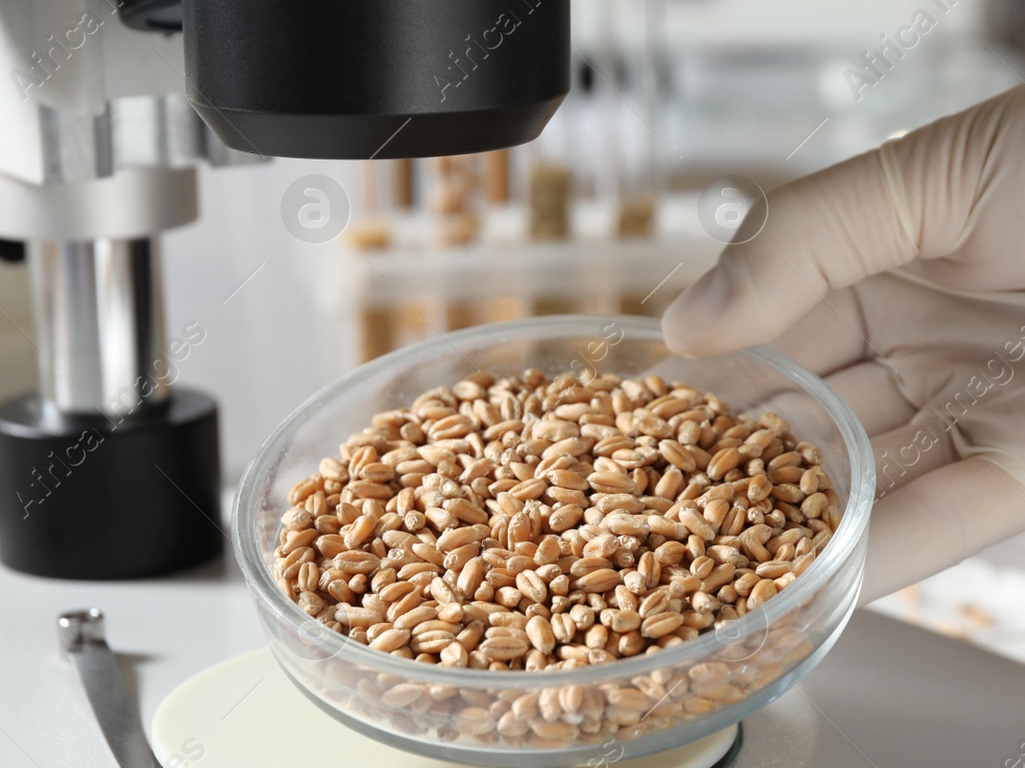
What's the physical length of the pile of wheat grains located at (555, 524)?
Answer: The longest measurement of the pile of wheat grains located at (555, 524) is around 9cm.
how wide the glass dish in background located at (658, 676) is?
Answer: The span of the glass dish in background located at (658, 676) from edge to edge is 9cm.
